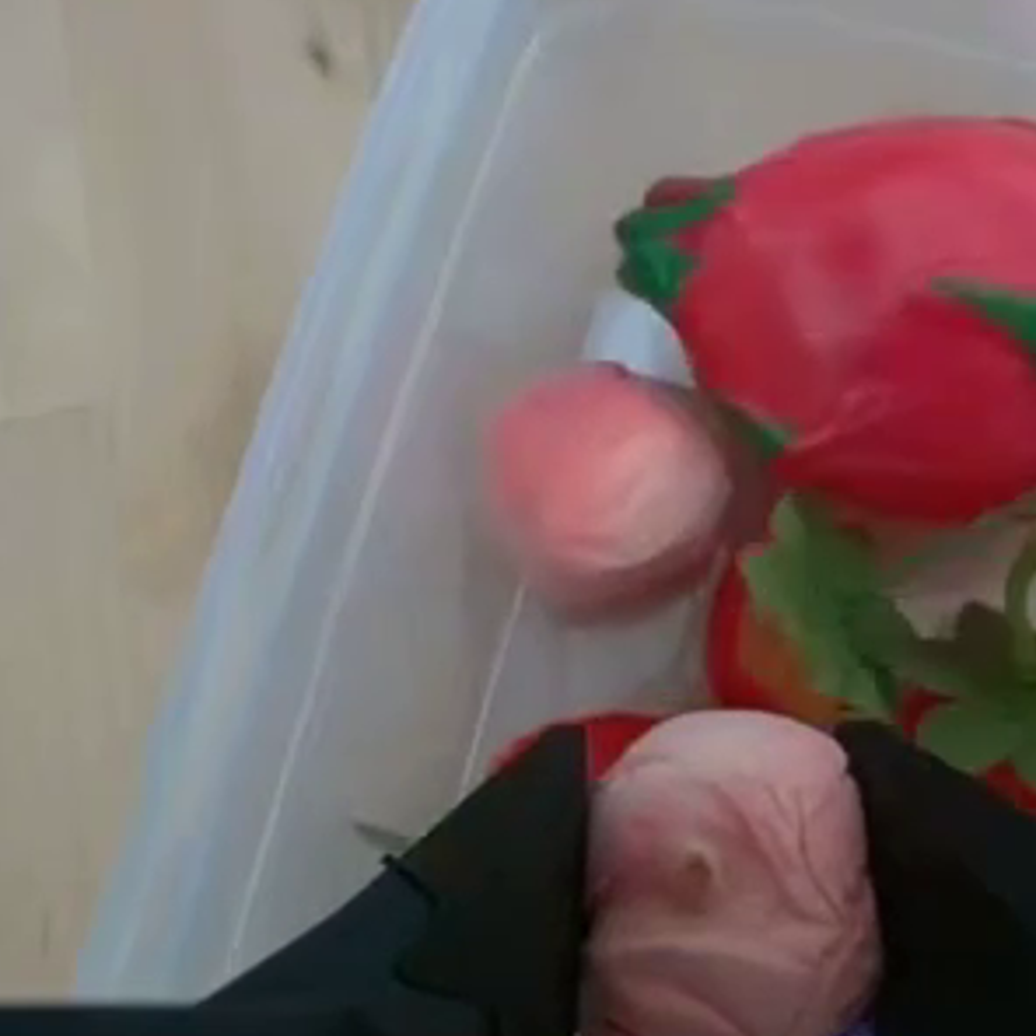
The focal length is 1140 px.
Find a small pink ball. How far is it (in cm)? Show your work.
Pixel: (607, 463)
Endpoints: (490, 505), (725, 466)
Size in the image = √((725 - 490)² + (505 - 466)²) = 238 px
Real size ≈ 2.8 cm
Depth = focal length × real size / size in the image = 1140 × 2.8 / 238 = 13.4 cm
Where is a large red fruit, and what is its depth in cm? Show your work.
Pixel: (950, 302)
Endpoints: (931, 122), (957, 520)
Size in the image = √((957 - 931)² + (520 - 122)²) = 399 px
Real size ≈ 4.3 cm
Depth = focal length × real size / size in the image = 1140 × 4.3 / 399 = 12.3 cm
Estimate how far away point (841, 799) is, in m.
0.09
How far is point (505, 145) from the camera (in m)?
0.17
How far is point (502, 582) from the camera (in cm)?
15.8
